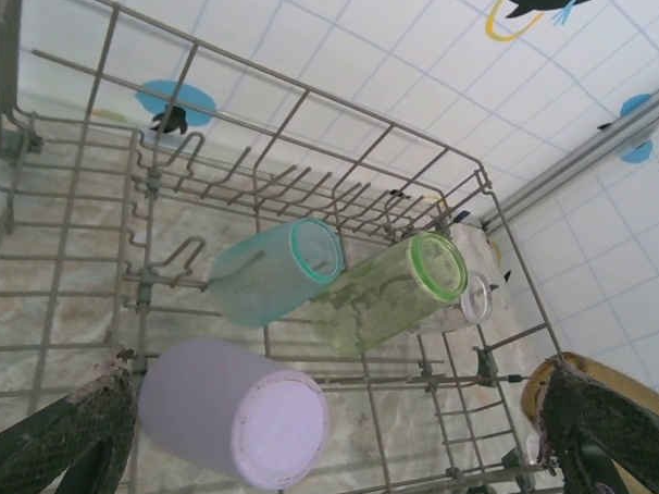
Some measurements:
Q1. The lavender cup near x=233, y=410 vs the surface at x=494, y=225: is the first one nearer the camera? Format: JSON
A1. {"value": true}

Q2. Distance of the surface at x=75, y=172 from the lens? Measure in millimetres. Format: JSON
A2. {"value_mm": 399}

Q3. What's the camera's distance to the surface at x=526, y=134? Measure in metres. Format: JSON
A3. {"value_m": 0.668}

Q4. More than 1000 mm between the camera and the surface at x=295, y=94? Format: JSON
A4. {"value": false}

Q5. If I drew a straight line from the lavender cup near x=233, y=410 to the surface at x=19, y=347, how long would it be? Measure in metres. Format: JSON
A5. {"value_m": 0.204}

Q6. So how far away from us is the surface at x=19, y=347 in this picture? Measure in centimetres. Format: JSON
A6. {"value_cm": 31.3}

